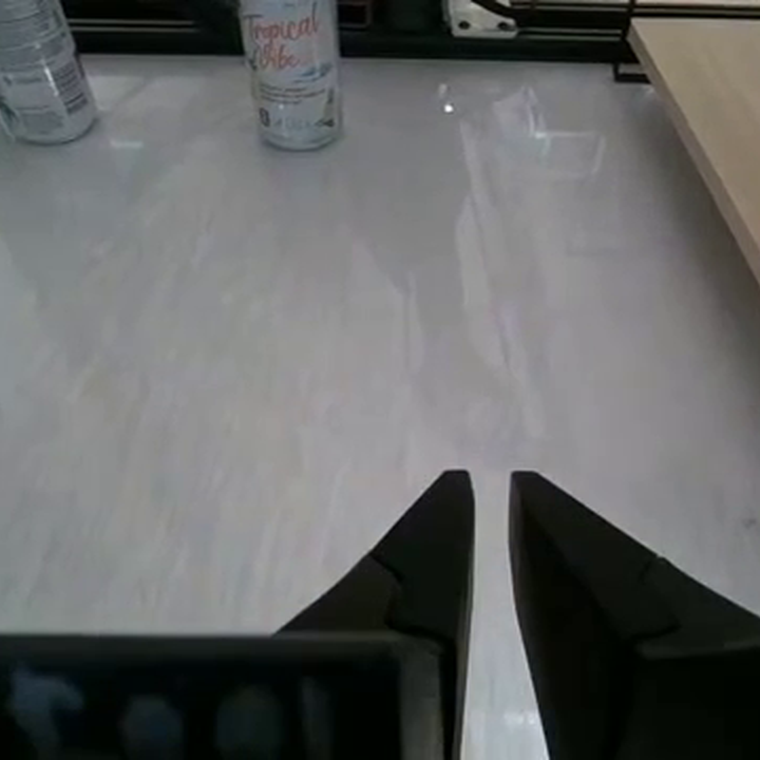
gripper line to the can located at (290,41), vertical (wrist cam):
Up by 4.0in
forward gap from the jaw tips along the approach axis to the can located at (290,41):
13.2in
the can located at (290,41) sideways distance from gripper:
Left by 3.6in
